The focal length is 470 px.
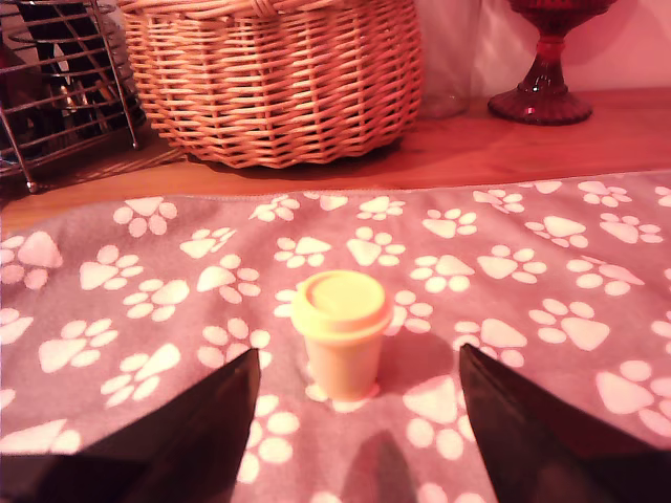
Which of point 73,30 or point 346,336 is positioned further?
point 73,30

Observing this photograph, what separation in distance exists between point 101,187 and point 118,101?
0.08 metres

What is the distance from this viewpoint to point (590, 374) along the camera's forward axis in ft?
0.61

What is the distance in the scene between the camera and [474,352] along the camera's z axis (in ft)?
0.40

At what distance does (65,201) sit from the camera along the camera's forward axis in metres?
0.33

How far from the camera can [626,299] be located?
220mm

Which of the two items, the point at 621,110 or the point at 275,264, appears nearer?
the point at 275,264

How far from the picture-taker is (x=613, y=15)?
0.46m

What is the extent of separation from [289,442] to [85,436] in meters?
0.07

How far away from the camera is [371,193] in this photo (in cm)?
31.5

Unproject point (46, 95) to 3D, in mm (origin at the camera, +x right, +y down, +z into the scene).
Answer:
(-218, -120, 354)

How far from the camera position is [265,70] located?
0.29m

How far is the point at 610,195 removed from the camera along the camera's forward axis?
0.30 meters

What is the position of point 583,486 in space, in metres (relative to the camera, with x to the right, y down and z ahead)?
(0.036, 0.034, 0.070)

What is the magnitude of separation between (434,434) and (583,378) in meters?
0.07

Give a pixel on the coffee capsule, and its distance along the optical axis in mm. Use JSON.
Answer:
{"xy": [340, 330], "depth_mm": 155}

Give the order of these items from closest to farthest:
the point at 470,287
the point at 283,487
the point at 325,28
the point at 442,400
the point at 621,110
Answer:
the point at 283,487
the point at 442,400
the point at 470,287
the point at 325,28
the point at 621,110

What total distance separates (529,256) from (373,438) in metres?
0.14
